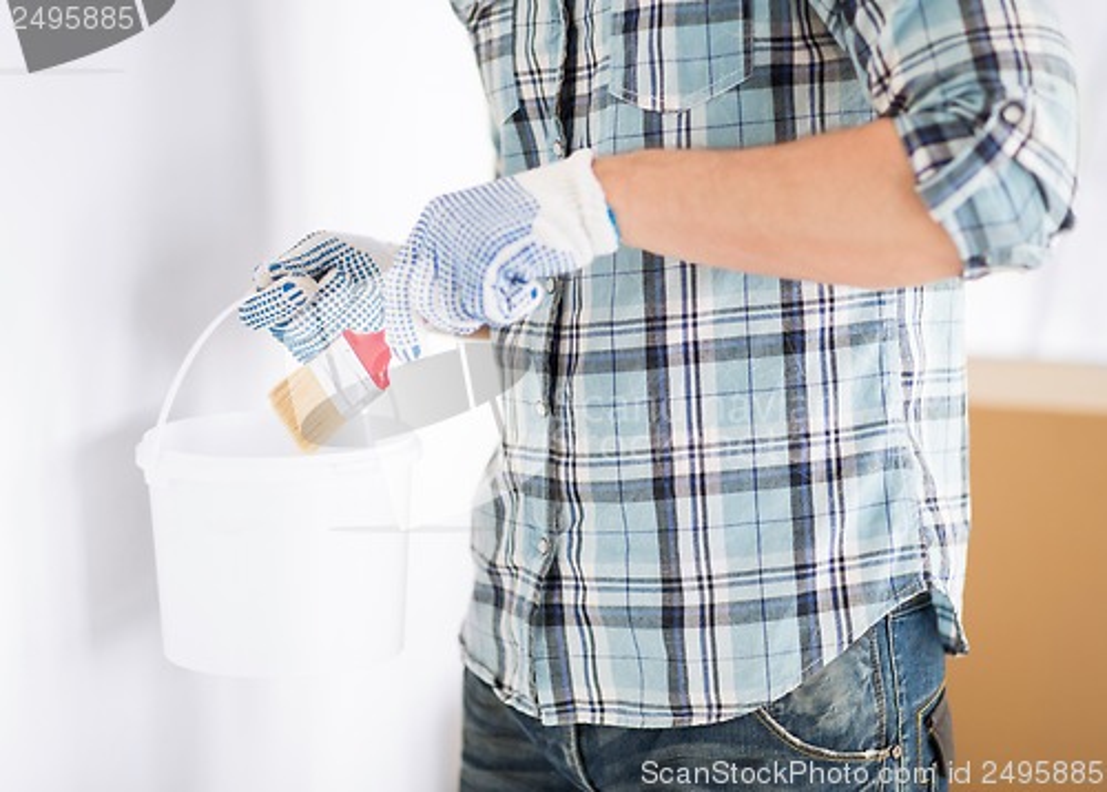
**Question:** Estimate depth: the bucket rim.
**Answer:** 1.40 m

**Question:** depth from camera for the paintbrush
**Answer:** 1.50 m

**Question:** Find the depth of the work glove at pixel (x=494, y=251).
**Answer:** 1.27 m

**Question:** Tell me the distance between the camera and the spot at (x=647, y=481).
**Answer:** 1.37 m

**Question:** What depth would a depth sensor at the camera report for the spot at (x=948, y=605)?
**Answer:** 1.37 m

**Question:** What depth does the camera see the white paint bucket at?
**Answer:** 1.43 m

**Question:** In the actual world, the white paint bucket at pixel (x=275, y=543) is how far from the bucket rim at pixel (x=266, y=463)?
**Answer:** 0.07 m

